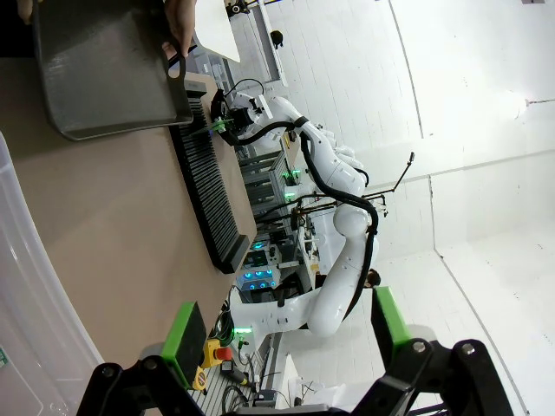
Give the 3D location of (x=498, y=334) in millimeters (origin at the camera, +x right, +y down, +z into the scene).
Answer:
(2413, 1328, 2656)

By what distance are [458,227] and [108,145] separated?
501.5 centimetres

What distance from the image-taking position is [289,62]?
380.5cm

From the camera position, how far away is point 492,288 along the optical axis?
330.9 cm

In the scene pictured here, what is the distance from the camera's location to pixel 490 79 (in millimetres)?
3453

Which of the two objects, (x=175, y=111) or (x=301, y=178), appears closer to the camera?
(x=175, y=111)

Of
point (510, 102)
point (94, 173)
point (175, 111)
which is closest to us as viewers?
point (94, 173)

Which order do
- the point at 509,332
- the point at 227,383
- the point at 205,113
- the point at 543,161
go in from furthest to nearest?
the point at 543,161 → the point at 509,332 → the point at 227,383 → the point at 205,113

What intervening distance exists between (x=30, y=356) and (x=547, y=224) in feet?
19.922

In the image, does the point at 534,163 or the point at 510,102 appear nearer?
the point at 510,102

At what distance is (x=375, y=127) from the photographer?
4.000m

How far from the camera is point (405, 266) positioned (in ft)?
14.477

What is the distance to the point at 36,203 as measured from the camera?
0.294 meters

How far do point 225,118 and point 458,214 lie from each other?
451.8 centimetres

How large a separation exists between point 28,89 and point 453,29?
15.353 feet

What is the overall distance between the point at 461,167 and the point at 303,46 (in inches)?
110.83

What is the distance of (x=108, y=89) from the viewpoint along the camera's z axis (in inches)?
16.18

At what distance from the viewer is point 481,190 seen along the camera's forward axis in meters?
4.099

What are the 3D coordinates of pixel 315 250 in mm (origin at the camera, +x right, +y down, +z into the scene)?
(347, 344, 2867)

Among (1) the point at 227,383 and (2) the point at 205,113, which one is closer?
(2) the point at 205,113

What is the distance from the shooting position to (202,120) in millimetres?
805

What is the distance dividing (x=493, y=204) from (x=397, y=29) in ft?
9.895

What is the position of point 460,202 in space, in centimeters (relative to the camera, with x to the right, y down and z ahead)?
(276.7, -15.6, 422.1)
